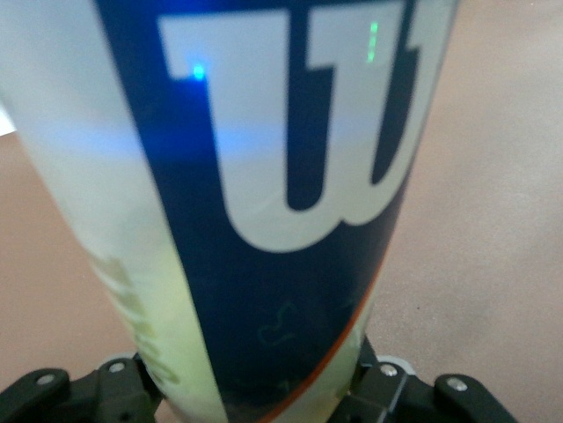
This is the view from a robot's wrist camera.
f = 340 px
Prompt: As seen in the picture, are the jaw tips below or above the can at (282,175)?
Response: below

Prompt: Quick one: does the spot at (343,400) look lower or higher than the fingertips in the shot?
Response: lower

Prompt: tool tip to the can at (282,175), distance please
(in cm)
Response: 12.4

